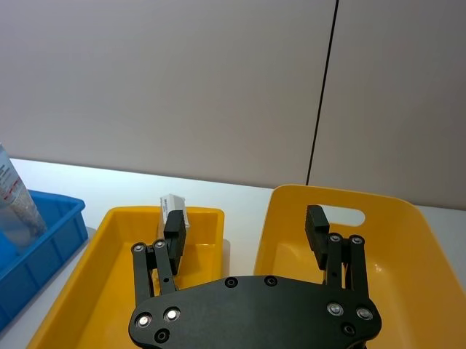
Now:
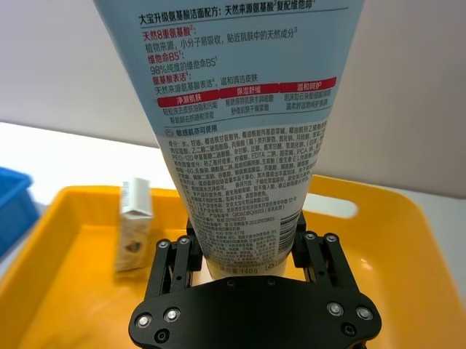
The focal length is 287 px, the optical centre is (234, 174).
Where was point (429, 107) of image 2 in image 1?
[421, 127]
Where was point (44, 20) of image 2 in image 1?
[93, 77]
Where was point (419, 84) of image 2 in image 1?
[409, 108]
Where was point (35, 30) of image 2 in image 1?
[85, 85]
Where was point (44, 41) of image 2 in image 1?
[91, 93]
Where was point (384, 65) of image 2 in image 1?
[376, 94]
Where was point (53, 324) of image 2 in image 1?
[106, 324]
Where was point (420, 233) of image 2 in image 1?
[422, 232]
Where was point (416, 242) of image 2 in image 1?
[420, 241]
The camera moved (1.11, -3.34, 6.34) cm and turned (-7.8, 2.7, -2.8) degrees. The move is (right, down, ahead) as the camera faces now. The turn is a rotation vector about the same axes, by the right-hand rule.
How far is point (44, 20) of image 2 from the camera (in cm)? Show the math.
Same point in image 1: (93, 77)
Lens distortion: small
Without the rotation = (93, 77) rotated by (7.8, -2.7, 2.8) degrees = (73, 20)
Shift in x = 73 − 44 = 29 px
Pixels from centre = 73 − 234 = -161 px
Depth = (focal length × move right − pixels from centre × move ahead) ÷ shift = (287 × 1.11 − (-161) × 6.34) ÷ 29 = (318.57 − (-1020.74)) ÷ 29 = 1339.31 ÷ 29 = 46.2 cm
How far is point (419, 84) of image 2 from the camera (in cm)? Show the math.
Same point in image 1: (409, 108)
Lens distortion: small
Without the rotation = (409, 108) rotated by (7.8, -2.7, 2.8) degrees = (401, 76)
Shift in x = 401 − 419 = -18 px
Pixels from centre = 401 − 234 = 167 px
Depth = (focal length × move right − pixels from centre × move ahead) ÷ shift = (287 × 1.11 − 167 × 6.34) ÷ (-18) = (318.57 − 1058.78) ÷ (-18) = -740.21 ÷ (-18) = 41.1 cm
